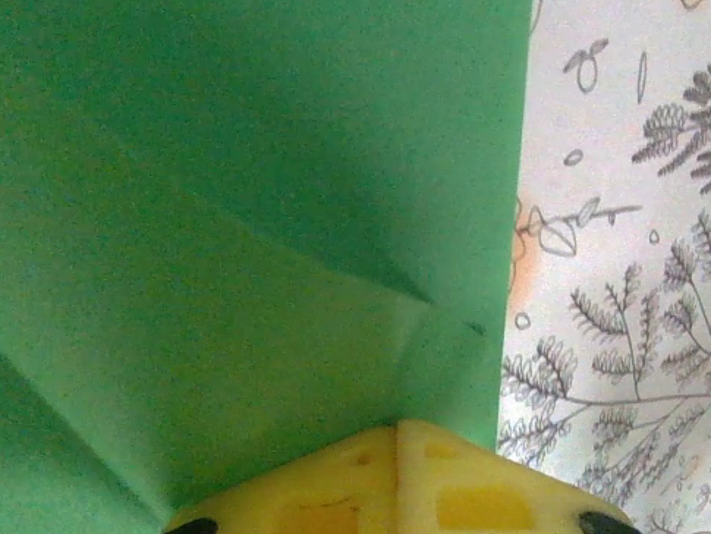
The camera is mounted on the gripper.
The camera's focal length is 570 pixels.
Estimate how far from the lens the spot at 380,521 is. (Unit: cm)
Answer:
6.4cm.
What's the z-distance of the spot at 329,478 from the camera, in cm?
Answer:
7.4cm.
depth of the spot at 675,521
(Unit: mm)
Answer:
188mm.
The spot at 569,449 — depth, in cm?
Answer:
13.0cm.
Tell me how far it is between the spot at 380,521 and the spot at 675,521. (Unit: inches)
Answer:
6.8in.
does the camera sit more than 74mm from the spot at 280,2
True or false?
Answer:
False.
